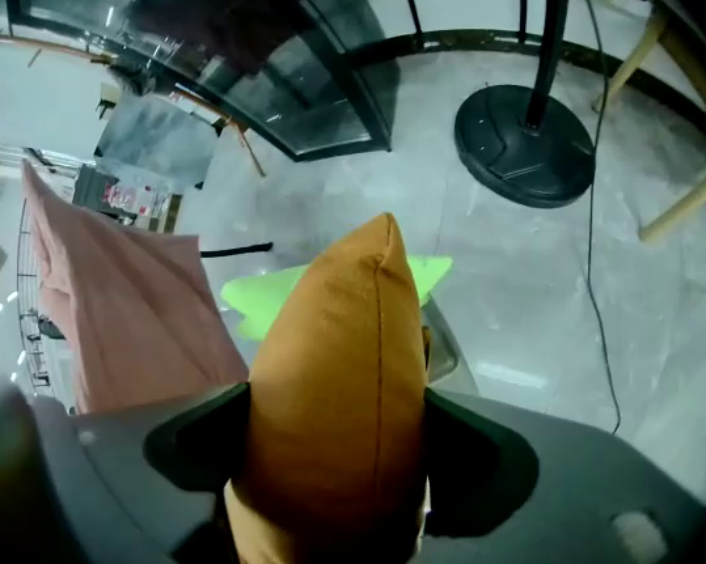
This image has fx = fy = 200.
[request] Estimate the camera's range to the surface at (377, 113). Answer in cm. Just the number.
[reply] 42.7
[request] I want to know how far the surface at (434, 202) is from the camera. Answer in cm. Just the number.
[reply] 50.2
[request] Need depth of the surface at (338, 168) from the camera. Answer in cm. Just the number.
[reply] 63.7
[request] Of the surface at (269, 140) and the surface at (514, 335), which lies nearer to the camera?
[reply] surface at (514, 335)
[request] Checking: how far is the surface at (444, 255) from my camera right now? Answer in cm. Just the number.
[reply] 48.4
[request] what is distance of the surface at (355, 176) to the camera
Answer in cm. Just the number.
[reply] 60.7
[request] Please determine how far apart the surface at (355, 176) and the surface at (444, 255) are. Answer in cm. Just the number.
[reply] 37.5
